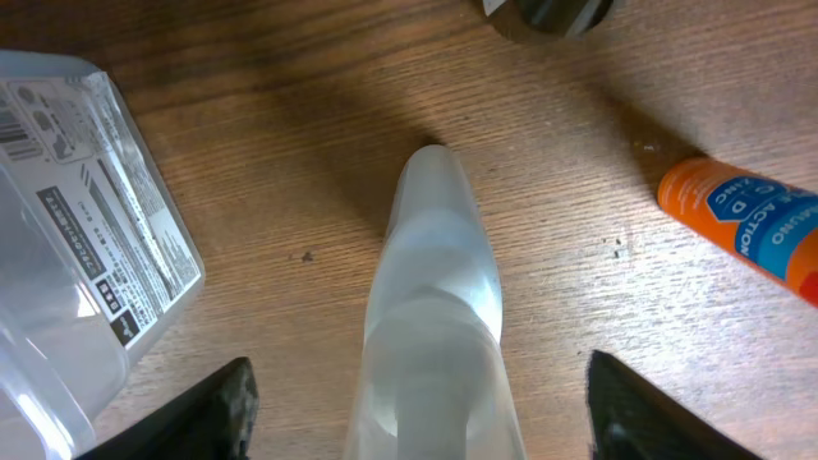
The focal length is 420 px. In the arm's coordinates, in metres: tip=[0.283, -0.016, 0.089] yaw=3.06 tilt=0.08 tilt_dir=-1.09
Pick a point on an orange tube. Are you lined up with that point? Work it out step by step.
Orange tube: pixel (750, 212)
Spot straight below the gripper: (416, 229)
Gap right in the picture ≈ 0.102 m
Gap up in the picture ≈ 0.027 m
Picture right, in the arm's axes = (cos(yaw), sin(yaw)) = (cos(3.06), sin(3.06)) = (-0.997, 0.082)
Picture up, in the arm's axes = (-sin(yaw), cos(yaw)) = (-0.082, -0.997)
Move = gap right × picture right + gap up × picture up = 0.102 × (-0.997, 0.082) + 0.027 × (-0.082, -0.997) = (-0.104, -0.019) m
Goal = tip + move = (0.283, -0.016) + (-0.104, -0.019) = (0.179, -0.035) m
Length of the move = √((-0.104)² + (-0.019)²) = 0.106 m
Lined up (within 0.02 m)? 0.106 ≥ 0.02, so no
